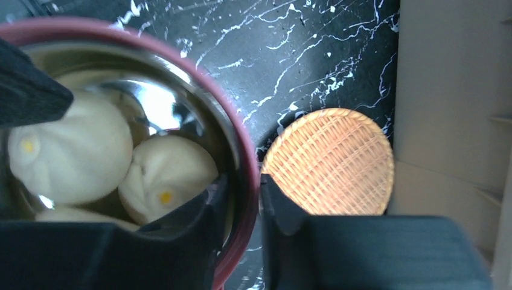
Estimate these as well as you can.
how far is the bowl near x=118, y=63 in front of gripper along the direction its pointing Looks like 1.3 inches.
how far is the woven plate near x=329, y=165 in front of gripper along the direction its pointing Looks like 4.1 inches.
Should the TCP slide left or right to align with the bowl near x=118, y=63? Left for the bowl near x=118, y=63.
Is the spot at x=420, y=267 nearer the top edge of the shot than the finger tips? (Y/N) N.
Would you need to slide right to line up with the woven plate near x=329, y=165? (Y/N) Y.
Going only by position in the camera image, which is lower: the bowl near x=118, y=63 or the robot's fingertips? The robot's fingertips are lower in the camera image.
